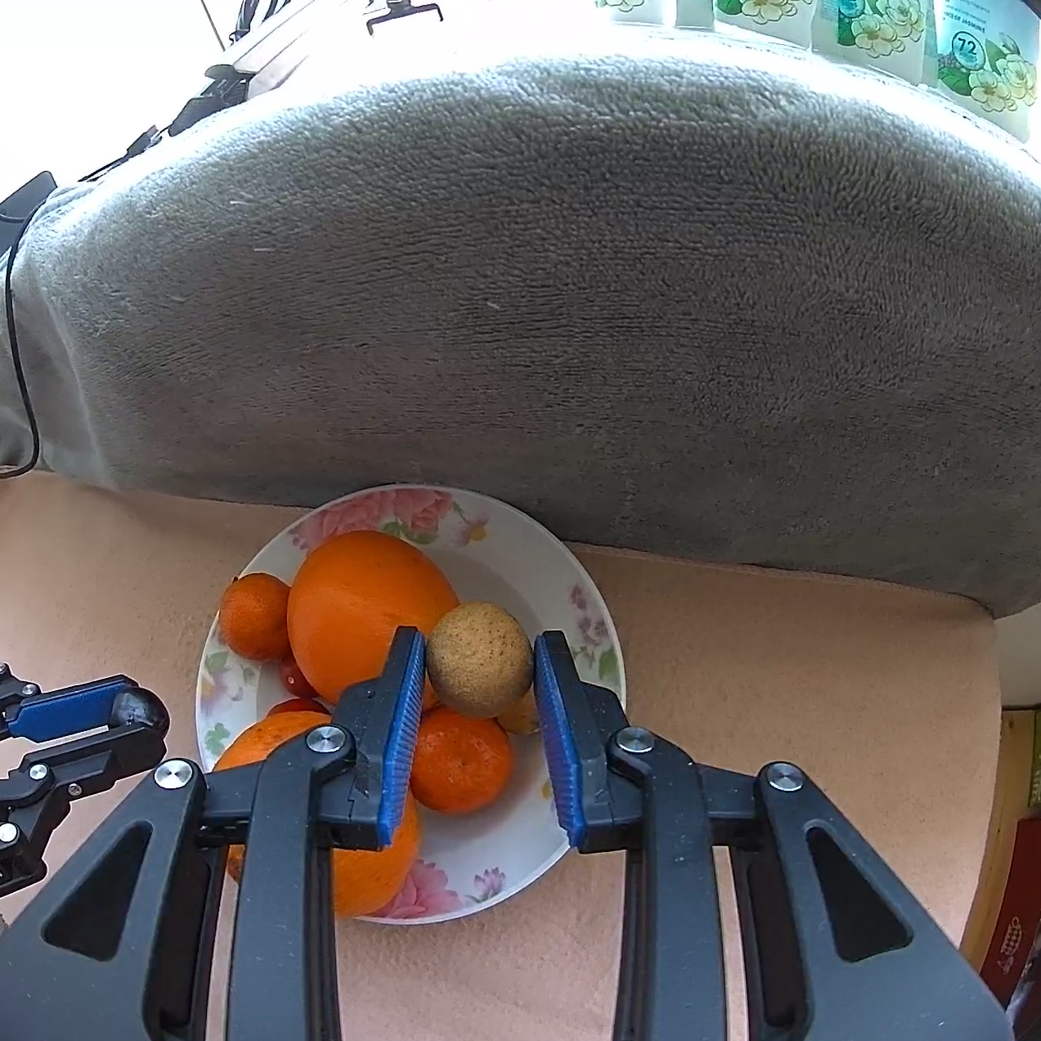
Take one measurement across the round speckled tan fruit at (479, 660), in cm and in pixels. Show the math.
Physical size ~ 2.9 cm
Edge pixels: (479, 602), (479, 716)
Size in pixels = 716 - 602 = 114 px
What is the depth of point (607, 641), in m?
0.166
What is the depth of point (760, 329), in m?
0.086
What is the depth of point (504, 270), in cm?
9.3
